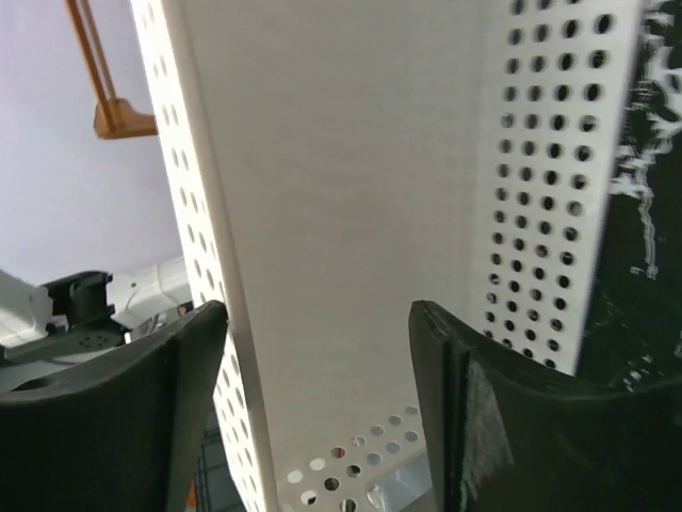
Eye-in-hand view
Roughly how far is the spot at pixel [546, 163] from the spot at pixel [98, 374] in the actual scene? around 25.0 cm
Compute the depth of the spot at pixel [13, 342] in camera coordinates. around 49.3 cm
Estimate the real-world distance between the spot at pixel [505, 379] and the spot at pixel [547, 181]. around 21.2 cm
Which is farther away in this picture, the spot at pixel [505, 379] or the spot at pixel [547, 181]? the spot at pixel [547, 181]
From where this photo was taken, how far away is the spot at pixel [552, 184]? around 24.8 cm
